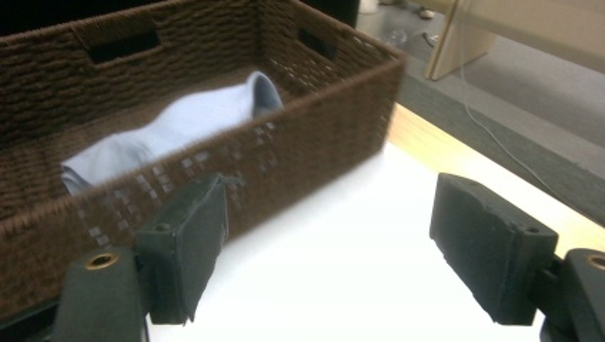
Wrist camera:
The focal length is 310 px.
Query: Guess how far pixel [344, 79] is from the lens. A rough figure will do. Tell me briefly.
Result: Around 15 in.
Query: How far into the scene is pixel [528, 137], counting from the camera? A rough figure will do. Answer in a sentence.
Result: I'd estimate 56 in.
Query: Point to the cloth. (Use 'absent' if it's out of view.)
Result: [179, 121]
